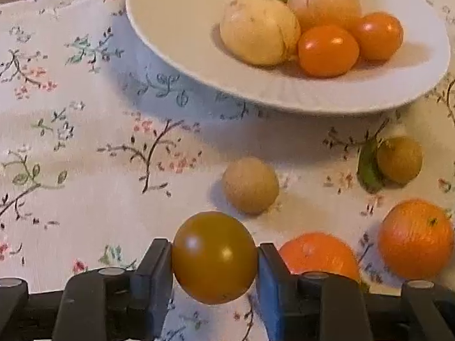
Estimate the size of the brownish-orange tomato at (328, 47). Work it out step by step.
Physical span ≈ 3.2 cm
Endpoints: (328, 25), (328, 77)
Span in pixels = 77 - 25 = 52 px
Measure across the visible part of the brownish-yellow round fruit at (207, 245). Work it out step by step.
Physical span ≈ 3.0 cm
Endpoints: (193, 216), (234, 298)
Span in pixels = √((234 - 193)² + (298 - 216)²) = 92 px
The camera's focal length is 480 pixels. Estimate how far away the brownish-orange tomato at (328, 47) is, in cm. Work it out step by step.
Distance = focal length · physical span / span in pixels = 480 · 3.2 / 52 = 29.5 cm
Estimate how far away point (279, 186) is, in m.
0.246
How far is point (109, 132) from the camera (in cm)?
25.1
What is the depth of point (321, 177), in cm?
25.3
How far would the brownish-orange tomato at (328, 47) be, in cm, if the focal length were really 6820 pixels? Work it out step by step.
Distance = focal length · physical span / span in pixels = 6820 · 3.2 / 52 = 419.7 cm
